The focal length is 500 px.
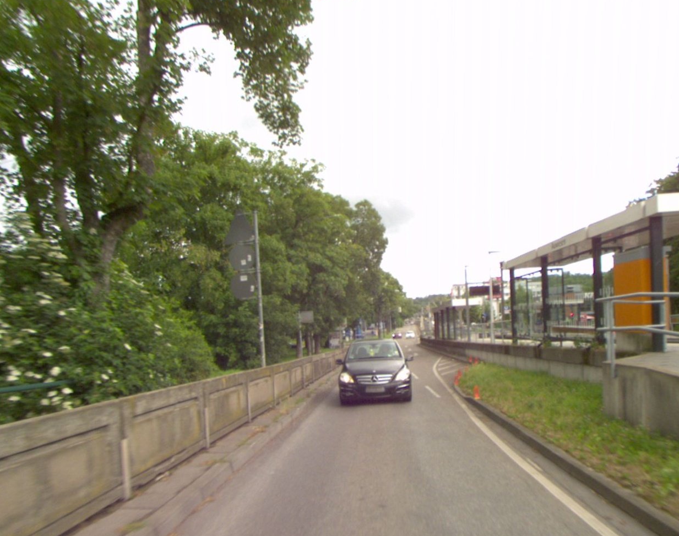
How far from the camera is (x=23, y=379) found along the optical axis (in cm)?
806

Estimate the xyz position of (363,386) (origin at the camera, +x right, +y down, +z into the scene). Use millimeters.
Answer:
(574, 2764, 11361)

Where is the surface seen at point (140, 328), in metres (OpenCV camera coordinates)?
(-3.75, 1.19, 9.66)

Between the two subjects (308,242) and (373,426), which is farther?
(308,242)

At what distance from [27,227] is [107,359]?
2.65m

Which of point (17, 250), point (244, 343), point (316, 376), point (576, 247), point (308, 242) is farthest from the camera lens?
point (308, 242)

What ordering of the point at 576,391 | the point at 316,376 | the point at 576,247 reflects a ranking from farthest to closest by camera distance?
the point at 316,376
the point at 576,247
the point at 576,391

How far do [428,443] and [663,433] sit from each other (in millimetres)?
3534

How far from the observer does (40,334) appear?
27.1 feet

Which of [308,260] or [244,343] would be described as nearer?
[244,343]

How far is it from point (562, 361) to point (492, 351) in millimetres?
8254

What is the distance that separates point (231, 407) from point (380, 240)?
1399 inches

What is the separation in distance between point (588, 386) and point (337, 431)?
244 inches

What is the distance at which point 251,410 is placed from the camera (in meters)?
8.80

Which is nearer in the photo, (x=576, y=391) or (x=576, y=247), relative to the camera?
(x=576, y=391)

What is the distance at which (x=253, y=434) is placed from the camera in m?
8.16

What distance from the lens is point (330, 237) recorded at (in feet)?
118

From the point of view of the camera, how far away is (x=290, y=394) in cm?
1237

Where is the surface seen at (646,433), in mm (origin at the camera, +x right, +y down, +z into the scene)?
(3752, 2011, 5711)

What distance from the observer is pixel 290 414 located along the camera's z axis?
10.3 m

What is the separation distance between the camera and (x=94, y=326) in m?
9.04

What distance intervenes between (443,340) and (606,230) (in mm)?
30390

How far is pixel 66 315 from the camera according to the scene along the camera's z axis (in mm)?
9282
